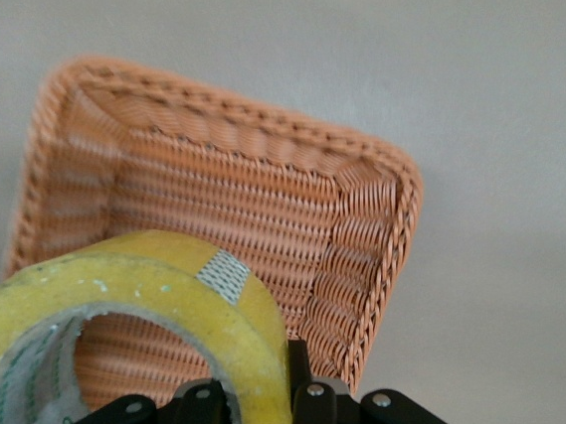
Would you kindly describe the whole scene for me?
A rectangular woven basket in an orange-brown colour sits on a smooth, plain grey surface. In front of it, at the lower left, is a large roll of yellow tape, with the black parts of a gripper along the bottom edge. The basket looks empty in the part that can be seen, and the image is slightly blurry.

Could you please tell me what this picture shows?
The picture shows a roll of yellow tape held by a black gripper over a woven, orange-brown basket on a plain grey surface.

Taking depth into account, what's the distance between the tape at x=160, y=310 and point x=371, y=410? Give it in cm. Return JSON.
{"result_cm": 6.8}

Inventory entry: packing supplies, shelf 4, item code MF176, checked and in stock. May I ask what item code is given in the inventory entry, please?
The item code given is MF176.

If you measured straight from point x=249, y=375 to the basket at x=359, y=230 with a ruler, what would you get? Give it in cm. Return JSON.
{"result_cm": 18.3}

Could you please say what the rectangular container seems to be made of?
It seems to be made of woven wicker or a wicker-like plastic.

